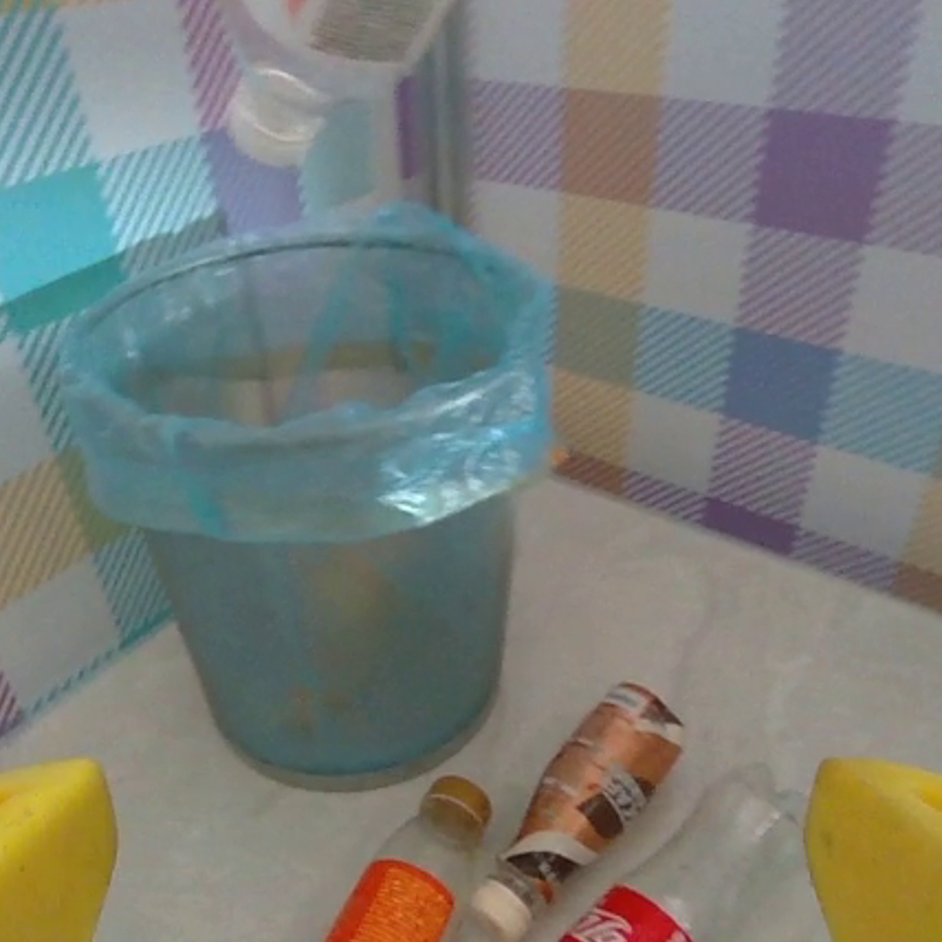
Input: For reaching the brown bottle at (595,793), does the bin at (342,628) go up or down in the picture?
Output: Down.
Input: In the camera image, which side of the hand is the bin at (342,628) on: right or left?
Output: Left.
Input: Which direction, right or left, would a robot push the orange bottle at (381,927) to get it to the brown bottle at (595,793)?
Output: Right.
